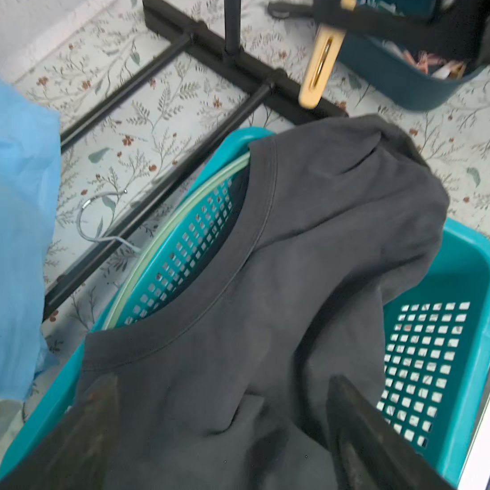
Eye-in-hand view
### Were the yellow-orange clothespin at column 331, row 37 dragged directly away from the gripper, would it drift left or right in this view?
right

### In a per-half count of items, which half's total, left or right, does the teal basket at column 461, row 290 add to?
right

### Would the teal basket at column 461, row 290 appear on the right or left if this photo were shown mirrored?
left

